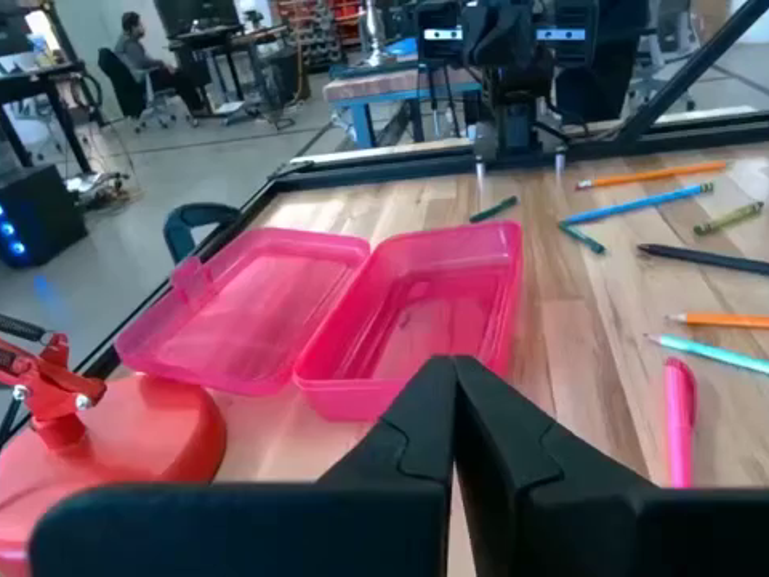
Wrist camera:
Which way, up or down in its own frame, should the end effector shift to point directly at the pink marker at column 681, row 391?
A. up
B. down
B
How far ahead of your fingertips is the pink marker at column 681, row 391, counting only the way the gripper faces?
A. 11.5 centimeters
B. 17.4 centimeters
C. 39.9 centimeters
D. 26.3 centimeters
B
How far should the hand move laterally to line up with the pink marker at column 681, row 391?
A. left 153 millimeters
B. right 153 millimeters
B
